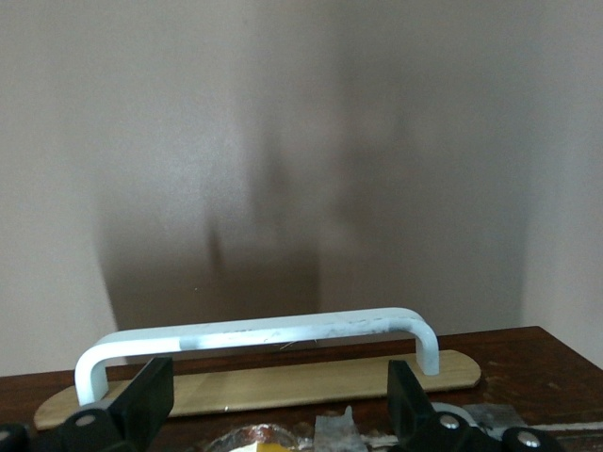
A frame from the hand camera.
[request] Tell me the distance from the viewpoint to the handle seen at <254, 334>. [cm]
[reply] 16.5
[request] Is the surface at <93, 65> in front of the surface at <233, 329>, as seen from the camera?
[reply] no
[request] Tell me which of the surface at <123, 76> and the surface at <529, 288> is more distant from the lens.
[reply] surface at <529, 288>
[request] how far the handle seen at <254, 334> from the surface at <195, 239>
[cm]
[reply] 15.5
